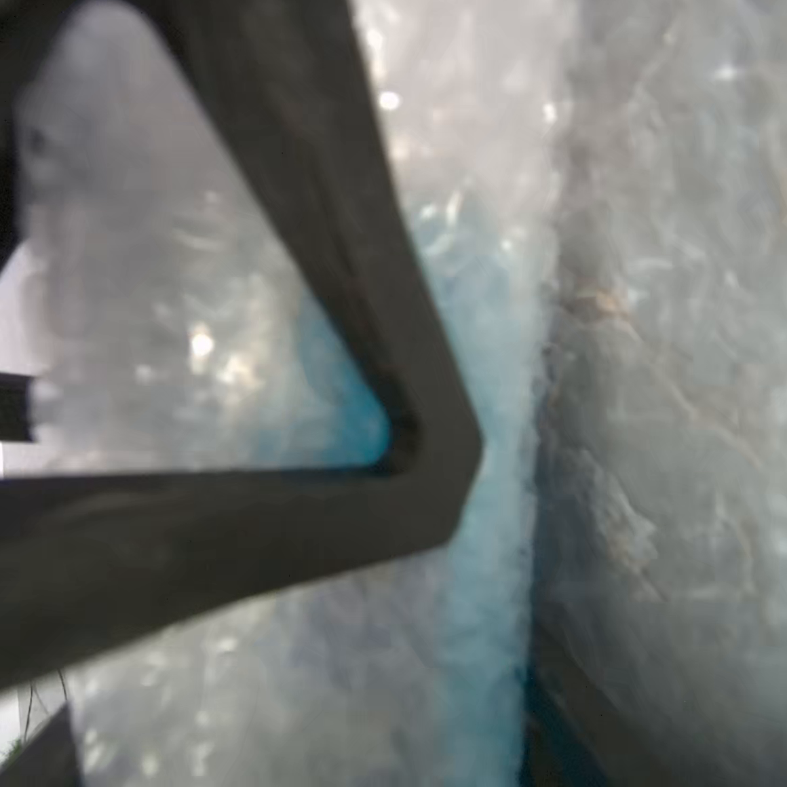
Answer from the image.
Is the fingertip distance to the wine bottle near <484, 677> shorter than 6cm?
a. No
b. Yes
b
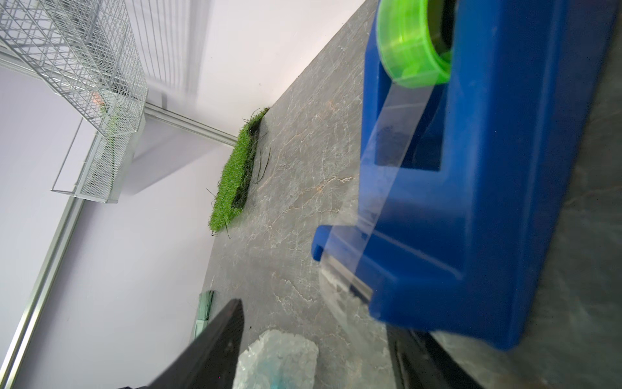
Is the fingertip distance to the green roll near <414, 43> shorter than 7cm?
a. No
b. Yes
a
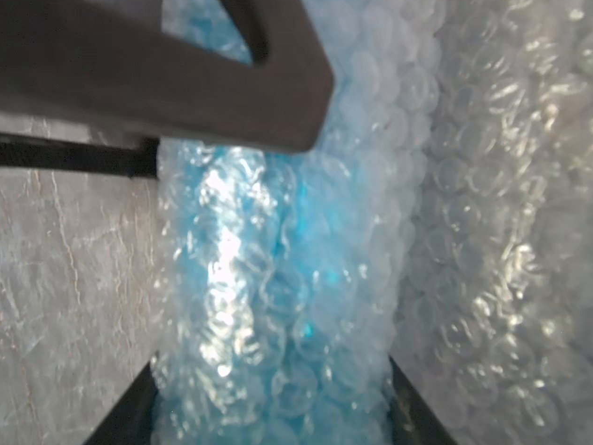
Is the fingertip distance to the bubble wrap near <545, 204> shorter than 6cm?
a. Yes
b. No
b
